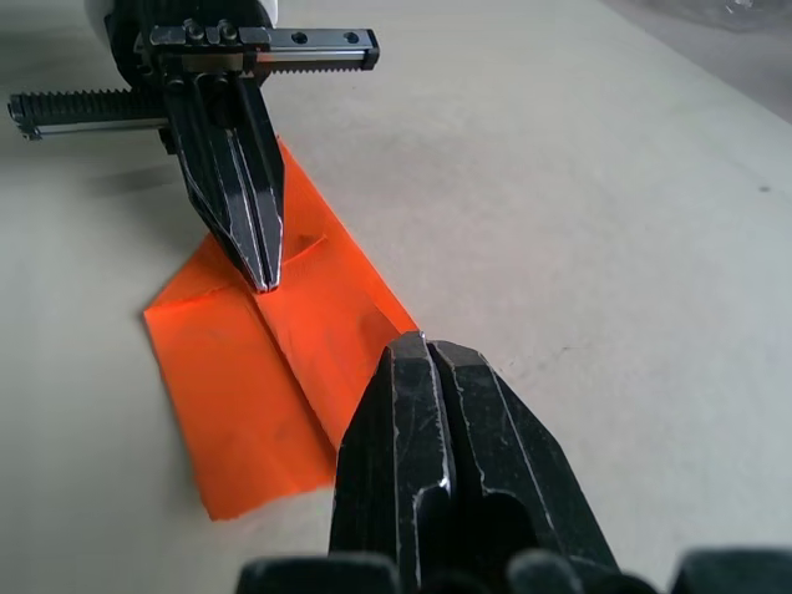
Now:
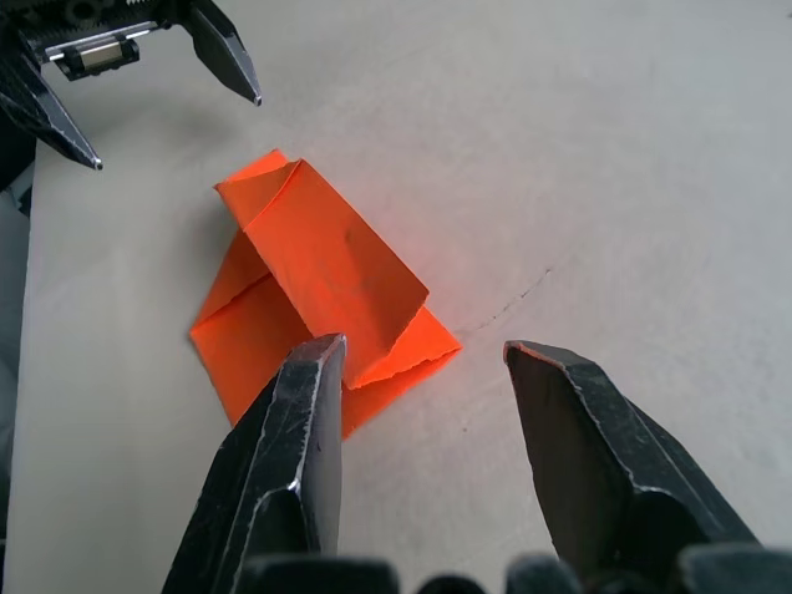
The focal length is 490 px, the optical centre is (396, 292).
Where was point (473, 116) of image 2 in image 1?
[463, 183]
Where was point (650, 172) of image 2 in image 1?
[628, 295]
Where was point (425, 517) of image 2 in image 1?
out of view
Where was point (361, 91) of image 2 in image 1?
[346, 115]
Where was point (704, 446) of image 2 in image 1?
out of view
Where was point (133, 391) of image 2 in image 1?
out of view
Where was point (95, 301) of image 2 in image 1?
out of view
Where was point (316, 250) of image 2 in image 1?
moved
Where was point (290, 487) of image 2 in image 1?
on the gripper
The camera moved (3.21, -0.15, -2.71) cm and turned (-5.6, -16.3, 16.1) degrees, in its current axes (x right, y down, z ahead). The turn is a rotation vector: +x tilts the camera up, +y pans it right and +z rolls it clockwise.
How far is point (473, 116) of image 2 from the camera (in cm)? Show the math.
Match in image 1: (463, 183)
Lens distortion: small
Without the rotation = (463, 183) rotated by (5.6, 16.3, -16.1) degrees = (572, 84)
Parallax in x = 572 - 473 = 99 px
Pixels from centre = 572 - 396 = 176 px
Depth = (focal length * move right - pixels from centre * move ahead) / parallax = (490 * 3.21 - 176 * (-2.71)) / 99 = (1572.9 - (-476.96)) / 99 = 2049.86 / 99 = 20.7 cm
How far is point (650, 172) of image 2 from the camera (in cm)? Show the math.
Match in image 1: (628, 295)
Lens distortion: small
Without the rotation = (628, 295) rotated by (5.6, 16.3, -16.1) degrees = (816, 141)
Parallax in x = 816 - 650 = 166 px
Pixels from centre = 816 - 396 = 420 px
Depth = (focal length * move right - pixels from centre * move ahead) / parallax = (490 * 3.21 - 420 * (-2.71)) / 166 = (1572.9 - (-1138.2)) / 166 = 2711.1 / 166 = 16.3 cm
